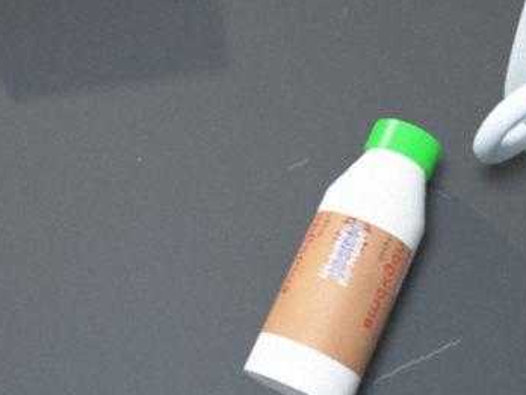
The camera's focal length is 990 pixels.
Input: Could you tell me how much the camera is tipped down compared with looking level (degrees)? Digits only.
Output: 72
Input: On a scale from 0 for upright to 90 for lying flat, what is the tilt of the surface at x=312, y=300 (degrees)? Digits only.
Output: 72
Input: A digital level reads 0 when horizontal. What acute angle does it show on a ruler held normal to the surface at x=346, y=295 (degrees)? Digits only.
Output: 77
